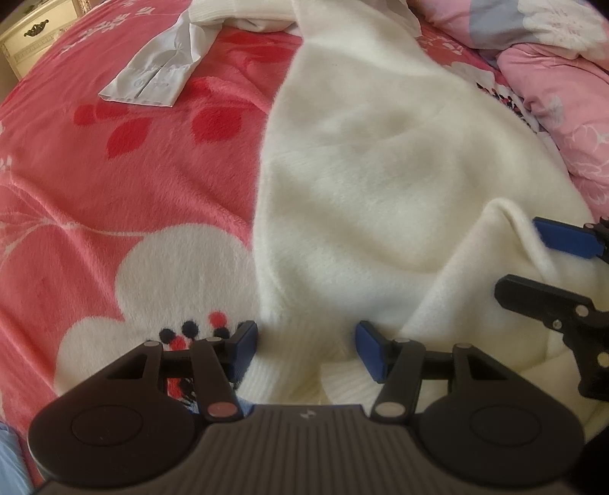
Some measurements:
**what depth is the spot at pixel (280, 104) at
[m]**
0.198

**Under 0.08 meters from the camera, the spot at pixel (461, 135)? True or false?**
false

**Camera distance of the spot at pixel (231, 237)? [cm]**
18.6

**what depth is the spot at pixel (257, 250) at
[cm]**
16.1

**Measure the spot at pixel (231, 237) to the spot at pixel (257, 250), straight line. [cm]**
3.5

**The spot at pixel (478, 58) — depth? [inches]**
12.0

